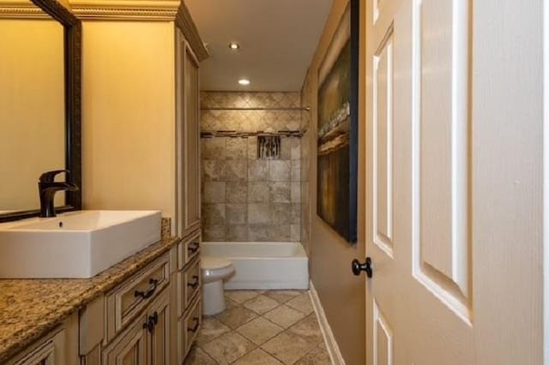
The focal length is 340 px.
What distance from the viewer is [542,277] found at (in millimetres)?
338

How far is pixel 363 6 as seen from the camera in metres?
1.47

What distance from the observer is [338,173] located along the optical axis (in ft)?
6.14

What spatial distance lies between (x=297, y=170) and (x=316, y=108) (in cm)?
142

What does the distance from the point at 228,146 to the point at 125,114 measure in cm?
243

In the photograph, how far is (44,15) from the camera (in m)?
1.53

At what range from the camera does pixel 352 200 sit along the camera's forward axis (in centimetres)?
158

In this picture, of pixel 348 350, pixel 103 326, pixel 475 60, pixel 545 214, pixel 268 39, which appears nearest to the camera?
pixel 545 214

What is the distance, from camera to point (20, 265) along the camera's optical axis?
41.8 inches

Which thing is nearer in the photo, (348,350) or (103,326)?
(103,326)

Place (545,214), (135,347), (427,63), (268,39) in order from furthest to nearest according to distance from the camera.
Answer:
(268,39) → (135,347) → (427,63) → (545,214)

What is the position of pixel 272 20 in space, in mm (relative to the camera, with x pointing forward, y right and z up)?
(2271, -14, 1090)

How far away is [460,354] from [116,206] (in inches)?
66.2

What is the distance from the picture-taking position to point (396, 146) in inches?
31.1

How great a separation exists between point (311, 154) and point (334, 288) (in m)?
1.41

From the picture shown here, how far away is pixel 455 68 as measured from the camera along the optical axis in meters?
0.52

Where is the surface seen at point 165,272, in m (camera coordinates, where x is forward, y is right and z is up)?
(1.62, -0.52, -0.43)

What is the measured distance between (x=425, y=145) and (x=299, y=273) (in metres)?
2.98

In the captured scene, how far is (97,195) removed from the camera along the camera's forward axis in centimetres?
177

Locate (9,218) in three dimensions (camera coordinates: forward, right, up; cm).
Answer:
(128, -100, -14)

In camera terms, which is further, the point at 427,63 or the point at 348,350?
the point at 348,350

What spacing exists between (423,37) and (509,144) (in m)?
0.33

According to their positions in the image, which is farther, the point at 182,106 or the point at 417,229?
the point at 182,106
